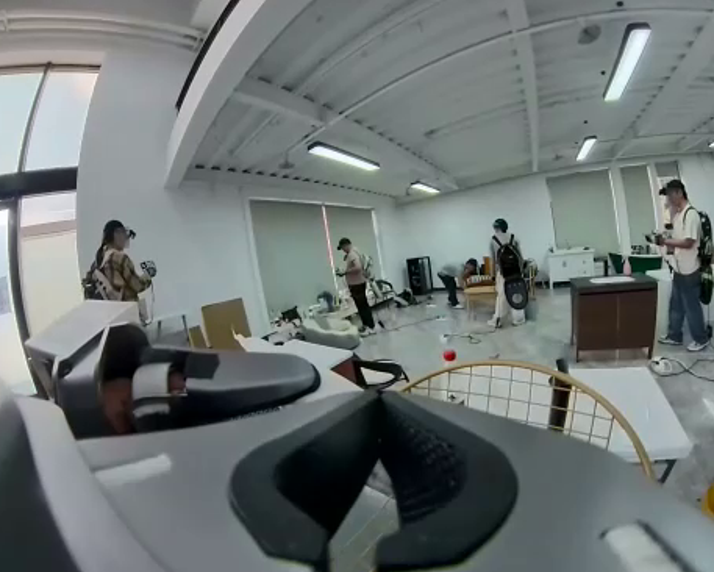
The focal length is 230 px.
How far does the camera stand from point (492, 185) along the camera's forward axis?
421.8cm

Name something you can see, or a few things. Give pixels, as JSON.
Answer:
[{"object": "chair", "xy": [531, 399]}]

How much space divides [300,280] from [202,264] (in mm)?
1746

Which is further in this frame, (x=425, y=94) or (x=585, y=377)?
(x=425, y=94)

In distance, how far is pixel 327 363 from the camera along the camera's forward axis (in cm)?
121.9

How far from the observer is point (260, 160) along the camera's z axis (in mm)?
3053

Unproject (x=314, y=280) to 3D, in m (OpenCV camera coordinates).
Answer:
(-0.832, -0.106, 4.620)

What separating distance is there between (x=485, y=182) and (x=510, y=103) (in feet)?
8.001

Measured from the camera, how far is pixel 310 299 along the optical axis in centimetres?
453.2

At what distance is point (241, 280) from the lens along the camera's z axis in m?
3.537

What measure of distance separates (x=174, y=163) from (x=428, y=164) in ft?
12.916

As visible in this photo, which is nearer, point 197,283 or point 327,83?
point 327,83

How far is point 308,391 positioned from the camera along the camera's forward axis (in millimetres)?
130

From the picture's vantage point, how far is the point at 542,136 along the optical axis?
2723 mm

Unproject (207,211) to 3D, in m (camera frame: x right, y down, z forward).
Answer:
(-2.248, -1.075, 3.144)

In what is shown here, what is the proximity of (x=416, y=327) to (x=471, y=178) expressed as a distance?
341.0 cm

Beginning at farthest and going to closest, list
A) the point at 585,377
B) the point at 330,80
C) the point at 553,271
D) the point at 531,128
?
the point at 553,271
the point at 531,128
the point at 330,80
the point at 585,377

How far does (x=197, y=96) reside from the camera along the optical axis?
133.2cm
